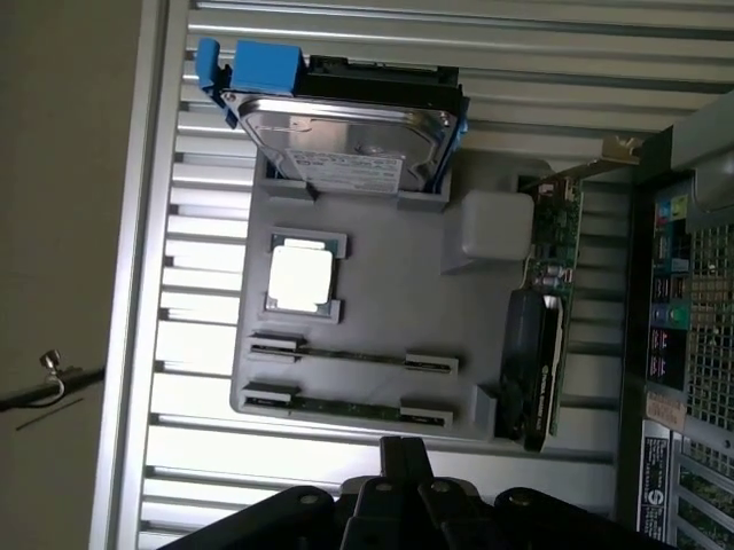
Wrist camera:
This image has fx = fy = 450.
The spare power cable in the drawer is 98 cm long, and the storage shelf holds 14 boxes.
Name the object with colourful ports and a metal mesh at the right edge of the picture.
a computer case

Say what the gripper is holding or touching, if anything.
nothing

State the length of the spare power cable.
98 cm

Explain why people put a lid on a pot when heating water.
A lid keeps heat in so the water boils faster.

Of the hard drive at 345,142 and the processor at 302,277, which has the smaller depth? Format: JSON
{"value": "hard drive"}

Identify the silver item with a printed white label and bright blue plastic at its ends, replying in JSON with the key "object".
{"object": "hard drive"}

